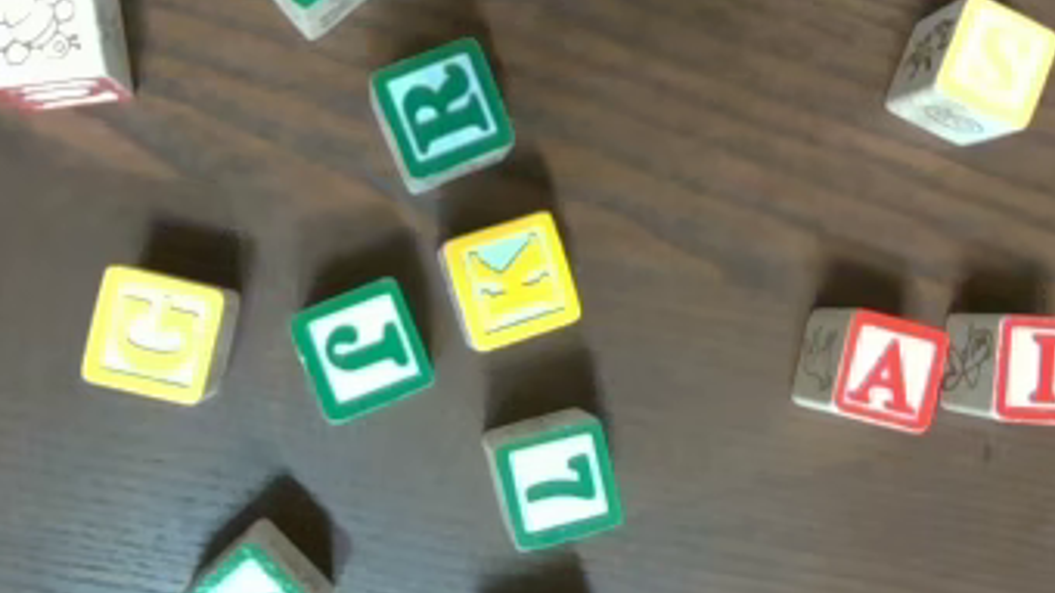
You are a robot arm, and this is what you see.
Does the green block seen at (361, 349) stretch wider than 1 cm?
yes
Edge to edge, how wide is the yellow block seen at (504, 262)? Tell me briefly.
The yellow block seen at (504, 262): about 3 cm.
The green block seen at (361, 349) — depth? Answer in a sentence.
It's 26 cm away.
